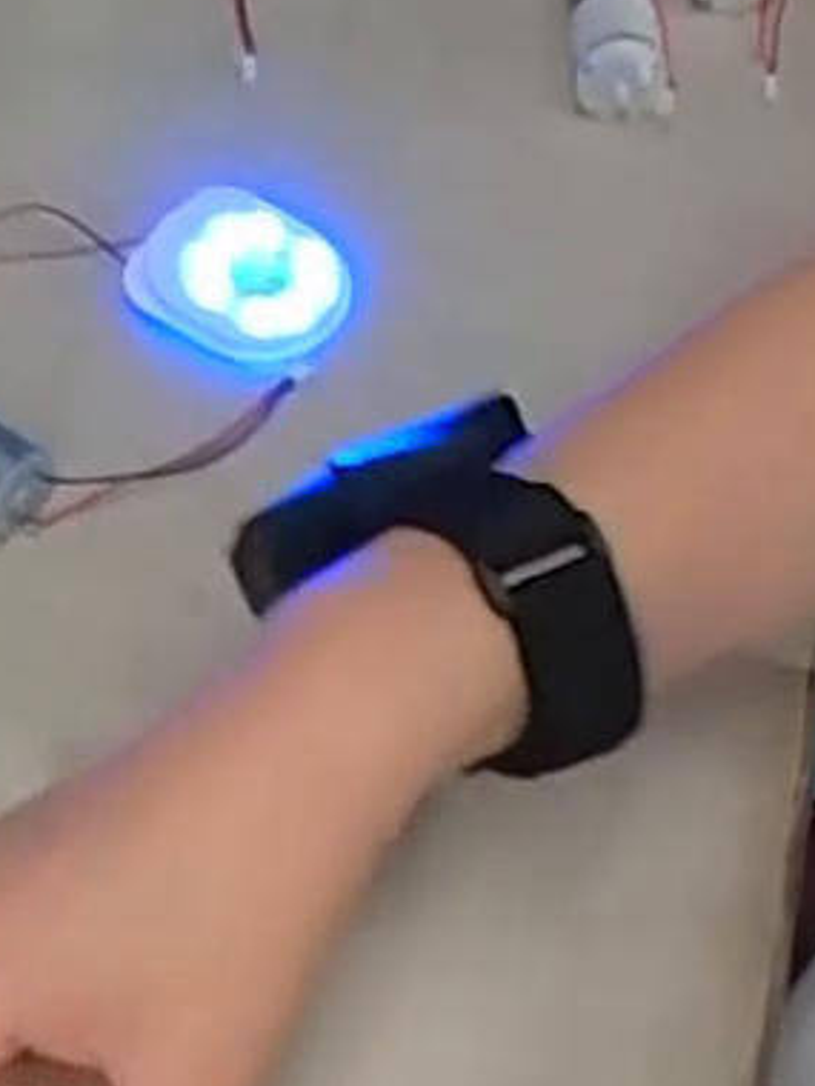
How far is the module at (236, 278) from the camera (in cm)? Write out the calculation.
Endpoints: (153, 225), (336, 333)
Actual size: about 5.8 cm
Apparent size = sqrt((336 - 153)^2 + (333 - 225)^2) = 212 px
Focal length: about 1750 px
Depth = focal length * actual size / apparent size = 1750 * 5.8 / 212 = 47.9 cm
